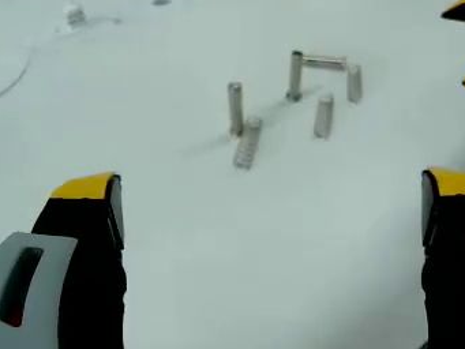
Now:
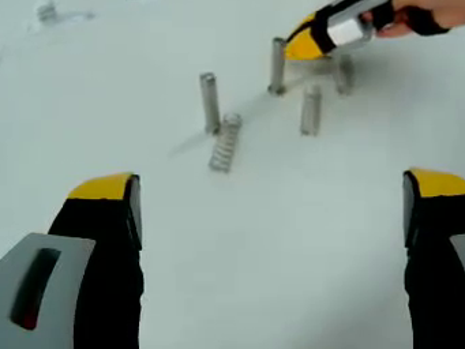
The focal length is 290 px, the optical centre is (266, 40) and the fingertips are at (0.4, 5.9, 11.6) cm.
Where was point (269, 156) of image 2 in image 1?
[286, 156]
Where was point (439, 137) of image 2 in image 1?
[440, 139]
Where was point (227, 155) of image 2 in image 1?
[249, 155]
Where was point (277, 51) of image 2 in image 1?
[295, 62]
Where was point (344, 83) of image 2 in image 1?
[354, 91]
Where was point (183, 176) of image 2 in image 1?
[207, 174]
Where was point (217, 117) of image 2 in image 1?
[241, 121]
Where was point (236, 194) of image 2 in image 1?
[256, 192]
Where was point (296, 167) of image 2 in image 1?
[311, 167]
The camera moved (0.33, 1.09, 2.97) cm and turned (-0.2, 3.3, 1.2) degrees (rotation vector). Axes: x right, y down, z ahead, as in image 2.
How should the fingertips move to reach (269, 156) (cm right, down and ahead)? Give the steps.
In image 1: (286, 156)
Lens distortion: small
Corrected for the turn = (286, 156) rotated by (0.2, -3.3, -1.2) degrees = (272, 154)
Shift in x = 272 - 269 = 3 px, too small to triangulate
Depth by eye ≈ 21.5 cm
Right of the camera ≈ 0.2 cm
Down from the camera ≈ 9.1 cm
From the fingertips = (right, down, depth) - fingertips = (0.2, 9.1, 21.5) - (0.4, 5.9, 11.6) = (-0.2, 3.2, 9.9) cm
Between the fingers? no
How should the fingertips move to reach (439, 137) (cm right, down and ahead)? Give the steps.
In image 1: (440, 139)
Lens distortion: too large to triangulate
Depth by eye ≈ 22.4 cm
Right of the camera ≈ 16.1 cm
Down from the camera ≈ 9.0 cm
From the fingertips = (right, down, depth) - fingertips = (16.1, 9.0, 22.4) - (0.4, 5.9, 11.6) = (15.7, 3.1, 10.8) cm
Between the fingers? no
